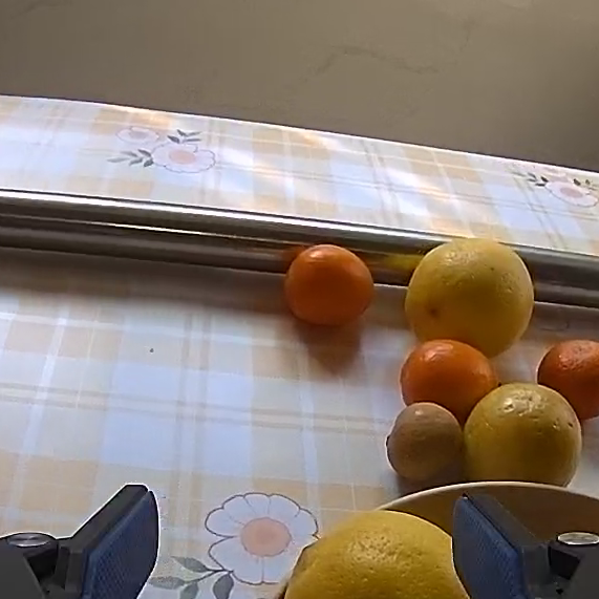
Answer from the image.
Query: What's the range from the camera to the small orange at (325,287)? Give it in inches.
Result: The small orange at (325,287) has a depth from the camera of 13.6 inches.
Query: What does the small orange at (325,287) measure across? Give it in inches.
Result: From the image, the width of the small orange at (325,287) is estimated at 1.5 inches.
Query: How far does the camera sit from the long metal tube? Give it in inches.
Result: The distance between the lens and the long metal tube is 14.2 inches.
